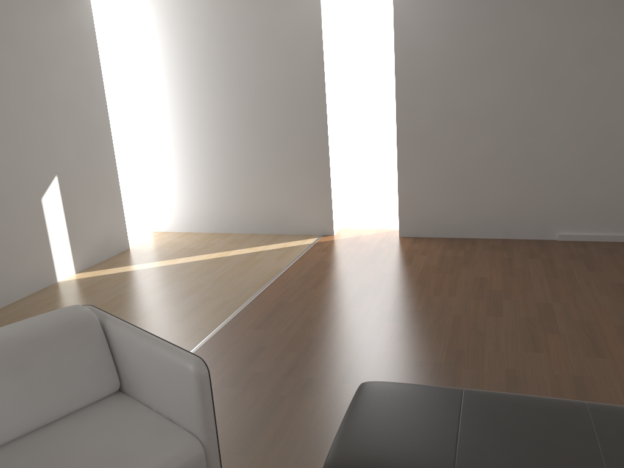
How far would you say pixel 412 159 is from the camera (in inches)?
210

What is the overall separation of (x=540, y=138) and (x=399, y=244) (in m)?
1.61

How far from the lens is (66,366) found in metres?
2.08

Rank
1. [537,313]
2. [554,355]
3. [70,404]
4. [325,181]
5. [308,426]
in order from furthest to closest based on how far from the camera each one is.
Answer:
1. [325,181]
2. [537,313]
3. [554,355]
4. [308,426]
5. [70,404]

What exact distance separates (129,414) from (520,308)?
265 centimetres

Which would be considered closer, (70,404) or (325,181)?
(70,404)

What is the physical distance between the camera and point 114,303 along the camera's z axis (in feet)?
14.0

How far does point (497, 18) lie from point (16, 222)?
4.48m

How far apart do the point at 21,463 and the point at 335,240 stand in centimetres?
407

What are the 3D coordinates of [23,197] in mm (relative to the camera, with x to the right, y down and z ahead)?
(-2410, -303, 4513)

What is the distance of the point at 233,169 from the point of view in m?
5.99

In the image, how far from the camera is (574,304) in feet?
12.0

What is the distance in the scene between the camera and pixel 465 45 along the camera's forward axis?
16.2ft

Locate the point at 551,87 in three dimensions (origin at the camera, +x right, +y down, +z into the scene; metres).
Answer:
(2.13, -1.30, 4.80)

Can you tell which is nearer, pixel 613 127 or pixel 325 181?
pixel 613 127

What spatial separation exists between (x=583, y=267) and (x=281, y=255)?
2.62 metres

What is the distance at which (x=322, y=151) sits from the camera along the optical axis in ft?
18.4

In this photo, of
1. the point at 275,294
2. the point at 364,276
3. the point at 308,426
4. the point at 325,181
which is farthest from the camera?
the point at 325,181

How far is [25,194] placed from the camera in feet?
14.9

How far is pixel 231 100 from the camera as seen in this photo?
578 centimetres

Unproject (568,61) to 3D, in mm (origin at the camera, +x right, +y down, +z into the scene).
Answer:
(2235, -1498, 4703)

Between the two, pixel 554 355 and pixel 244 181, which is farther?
pixel 244 181

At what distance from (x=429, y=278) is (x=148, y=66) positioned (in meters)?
3.90
